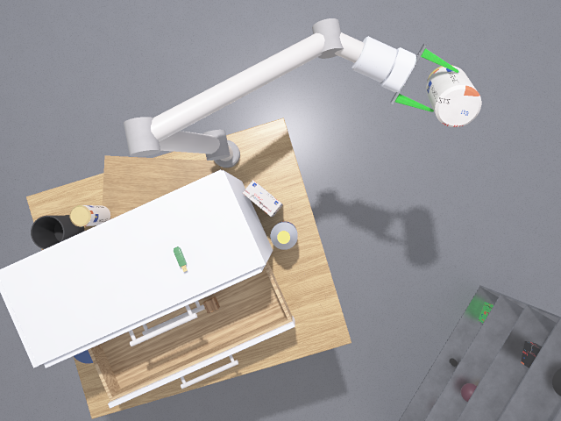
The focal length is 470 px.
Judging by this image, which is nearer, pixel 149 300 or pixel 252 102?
pixel 149 300

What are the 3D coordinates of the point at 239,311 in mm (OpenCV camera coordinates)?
(-103, 256, 1178)

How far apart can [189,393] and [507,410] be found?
1343 mm

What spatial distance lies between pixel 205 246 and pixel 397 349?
1.49m

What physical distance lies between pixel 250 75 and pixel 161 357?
0.74 metres

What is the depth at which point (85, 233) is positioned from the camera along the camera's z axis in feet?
3.09

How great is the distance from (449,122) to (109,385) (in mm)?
991

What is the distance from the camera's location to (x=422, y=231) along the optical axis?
2.13m

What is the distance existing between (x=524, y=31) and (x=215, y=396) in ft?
7.18

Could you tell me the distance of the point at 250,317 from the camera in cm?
117.7

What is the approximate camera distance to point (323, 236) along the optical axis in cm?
214.1

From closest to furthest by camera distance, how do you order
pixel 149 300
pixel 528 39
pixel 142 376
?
pixel 149 300 < pixel 142 376 < pixel 528 39

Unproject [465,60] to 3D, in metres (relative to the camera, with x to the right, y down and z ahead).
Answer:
(0.841, -0.681, 2.125)

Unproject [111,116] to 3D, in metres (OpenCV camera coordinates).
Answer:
(-0.785, -0.438, 2.168)

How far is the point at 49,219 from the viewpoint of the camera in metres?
1.23

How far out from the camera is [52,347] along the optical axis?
37.10 inches

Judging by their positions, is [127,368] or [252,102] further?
[252,102]

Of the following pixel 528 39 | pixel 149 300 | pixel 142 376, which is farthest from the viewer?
pixel 528 39

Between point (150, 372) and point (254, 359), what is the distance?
0.28 m

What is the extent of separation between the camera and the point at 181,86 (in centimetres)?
215.9

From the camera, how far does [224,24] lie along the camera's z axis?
7.067ft

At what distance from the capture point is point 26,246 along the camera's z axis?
2177 mm
